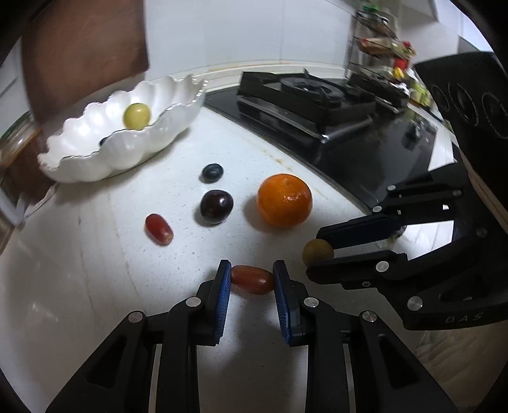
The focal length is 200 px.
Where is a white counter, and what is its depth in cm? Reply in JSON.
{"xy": [95, 286], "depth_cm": 12.1}
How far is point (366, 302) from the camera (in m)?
0.122
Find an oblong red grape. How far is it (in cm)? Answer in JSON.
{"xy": [252, 280], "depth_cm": 11.9}
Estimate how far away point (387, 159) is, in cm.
23.2
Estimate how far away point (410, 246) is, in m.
0.150
